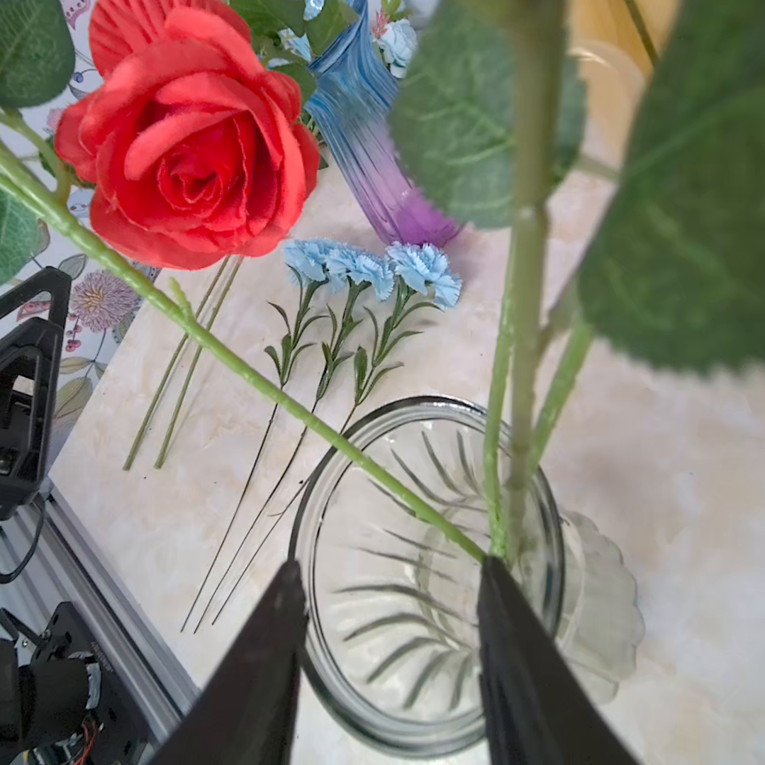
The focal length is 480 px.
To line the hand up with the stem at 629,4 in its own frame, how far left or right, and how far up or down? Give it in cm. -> In the end effector's frame, pointing the fingers straight at the stem at 629,4 calls for a shift of 11.3 cm right and 11.3 cm up.
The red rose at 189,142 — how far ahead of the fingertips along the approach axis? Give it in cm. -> Roughly 9.0 cm ahead of the tips.
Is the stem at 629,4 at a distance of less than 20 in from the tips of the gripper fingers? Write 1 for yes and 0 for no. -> 1
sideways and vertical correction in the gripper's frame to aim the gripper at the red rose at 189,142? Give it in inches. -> The in-plane displacement from the gripper axis to the red rose at 189,142 amounts to 2.4 in left and 2.7 in up.
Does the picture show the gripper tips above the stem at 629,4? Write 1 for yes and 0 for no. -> 0.
